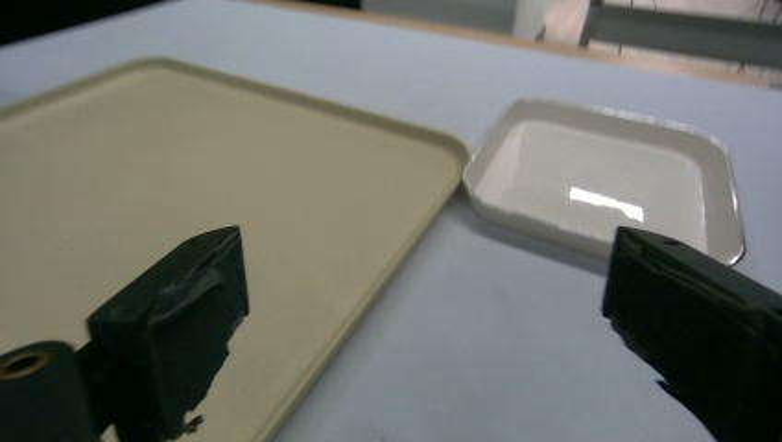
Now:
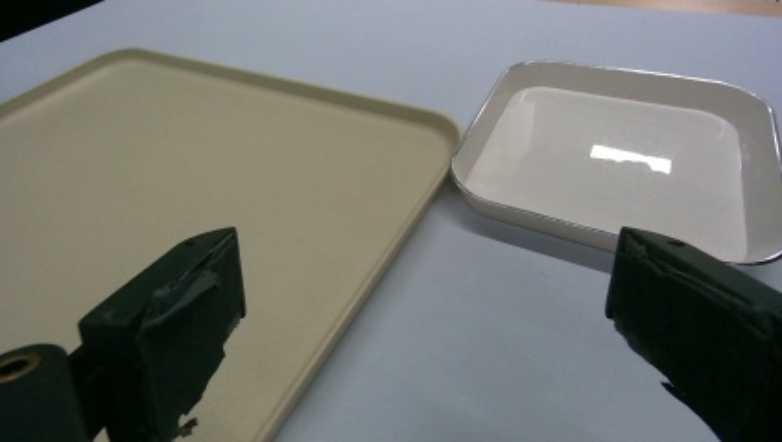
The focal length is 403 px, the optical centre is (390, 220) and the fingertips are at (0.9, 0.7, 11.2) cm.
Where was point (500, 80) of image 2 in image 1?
[503, 111]
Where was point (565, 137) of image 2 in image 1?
[557, 163]
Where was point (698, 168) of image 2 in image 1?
[668, 196]
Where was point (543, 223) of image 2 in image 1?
[543, 229]
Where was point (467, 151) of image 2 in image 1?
[475, 168]
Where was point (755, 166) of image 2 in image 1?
[714, 199]
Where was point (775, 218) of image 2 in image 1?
[729, 237]
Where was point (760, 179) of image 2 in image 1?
[718, 209]
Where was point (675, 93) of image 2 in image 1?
[651, 134]
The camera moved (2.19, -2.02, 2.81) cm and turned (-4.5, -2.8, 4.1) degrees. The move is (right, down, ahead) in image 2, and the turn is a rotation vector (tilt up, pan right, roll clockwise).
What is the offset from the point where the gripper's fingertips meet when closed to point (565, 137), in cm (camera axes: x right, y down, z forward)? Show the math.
In image 1: (557, 163)
Lens distortion: small
Without the rotation = (557, 163) rotated by (4.5, 2.8, -4.1) degrees = (578, 116)
Disparity in y = 116 - 137 = -21 px
Pixels from centre = 116 - 220 = -104 px
Depth = (focal length · move down - pixels from centre · move ahead) / disparity = (403 · (-2.02) - (-104) · 2.81) / (-21) = (-814.06 - (-292.24)) / (-21) = -521.82 / (-21) = 24.8 cm
Right of the camera = (x - centre x) · depth / focal length = (565 - 390) · 24.8 / 403 = 10.8 cm
Down from the camera = (y - centre y) · depth / focal length = (137 - 220) · 24.8 / 403 = -5.1 cm
From the fingertips = (right, down, depth) - fingertips = (10.8, -5.1, 24.8) - (0.9, 0.7, 11.2) = (9.9, -5.8, 13.6) cm
Would closing now pinch that exact spot? no
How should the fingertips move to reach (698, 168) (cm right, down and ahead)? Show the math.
In image 1: (668, 196)
Lens distortion: small
Without the rotation = (668, 196) rotated by (4.5, 2.8, -4.1) degrees = (697, 141)
Disparity in y = 141 - 168 = -27 px
Pixels from centre = 141 - 220 = -79 px
Depth = (focal length · move down - pixels from centre · move ahead) / disparity = (403 · (-2.02) - (-79) · 2.81) / (-27) = (-814.06 - (-221.99)) / (-27) = -592.07 / (-27) = 21.9 cm
Right of the camera ≈ 16.9 cm
Down from the camera ≈ -2.9 cm
From the fingertips = (right, down, depth) - fingertips = (16.9, -2.9, 21.9) - (0.9, 0.7, 11.2) = (16.0, -3.6, 10.7) cm
Would closing now pinch that exact spot? no
